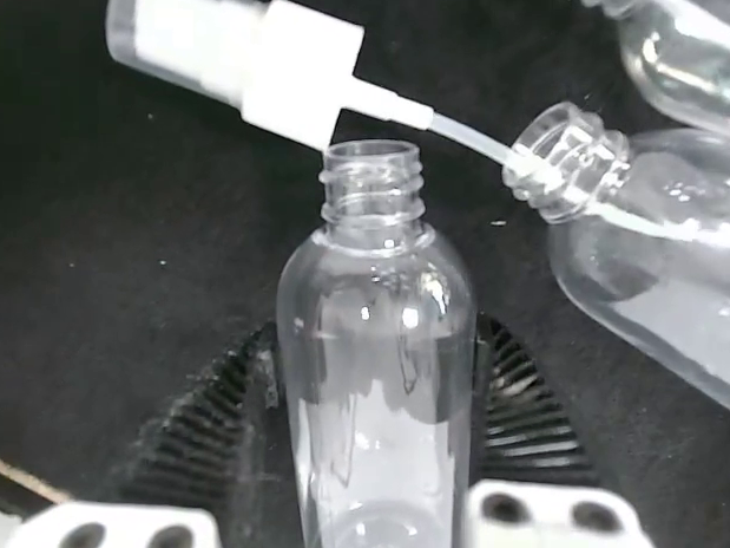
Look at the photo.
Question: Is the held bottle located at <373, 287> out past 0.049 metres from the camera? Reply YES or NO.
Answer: YES.

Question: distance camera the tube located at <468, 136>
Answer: The tube located at <468, 136> sits about 0.121 metres away.

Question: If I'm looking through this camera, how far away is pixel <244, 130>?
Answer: Maybe 0.118 metres.

